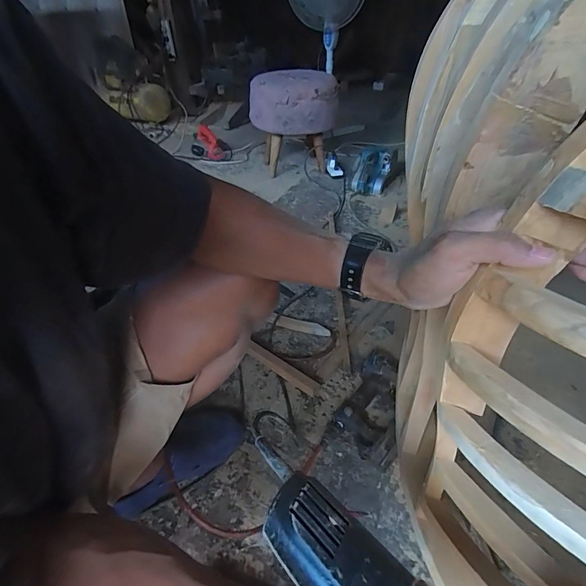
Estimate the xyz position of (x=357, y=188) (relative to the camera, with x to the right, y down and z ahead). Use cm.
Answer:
(26.7, -43.5, 151.2)

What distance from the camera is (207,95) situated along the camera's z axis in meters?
2.36

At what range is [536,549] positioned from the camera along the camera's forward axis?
0.32 m

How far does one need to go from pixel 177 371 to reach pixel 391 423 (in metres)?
0.47

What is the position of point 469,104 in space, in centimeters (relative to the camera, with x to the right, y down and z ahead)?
(16.7, -17.9, 34.5)

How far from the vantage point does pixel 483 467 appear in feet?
1.01

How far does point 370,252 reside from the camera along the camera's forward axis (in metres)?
0.32

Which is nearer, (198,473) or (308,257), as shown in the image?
(308,257)

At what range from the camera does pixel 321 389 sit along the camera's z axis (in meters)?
0.80

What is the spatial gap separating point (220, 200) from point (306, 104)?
1.29 m

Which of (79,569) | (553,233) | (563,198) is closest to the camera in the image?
(563,198)

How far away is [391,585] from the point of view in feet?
0.78

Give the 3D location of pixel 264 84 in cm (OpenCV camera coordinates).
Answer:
(-11.9, -85.9, 150.1)

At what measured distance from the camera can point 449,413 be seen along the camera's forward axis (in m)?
0.35

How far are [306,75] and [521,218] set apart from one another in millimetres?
1557

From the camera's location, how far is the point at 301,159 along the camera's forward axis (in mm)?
1877

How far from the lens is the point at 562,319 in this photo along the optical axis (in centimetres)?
22.2

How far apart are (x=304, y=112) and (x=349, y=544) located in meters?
1.52

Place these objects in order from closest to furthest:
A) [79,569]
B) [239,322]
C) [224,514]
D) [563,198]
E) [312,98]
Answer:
[563,198]
[79,569]
[239,322]
[224,514]
[312,98]

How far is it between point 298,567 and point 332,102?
1.67 meters

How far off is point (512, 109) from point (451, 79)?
0.410ft

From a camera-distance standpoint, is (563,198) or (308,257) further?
(308,257)

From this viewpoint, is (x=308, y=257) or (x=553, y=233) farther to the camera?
(x=308, y=257)
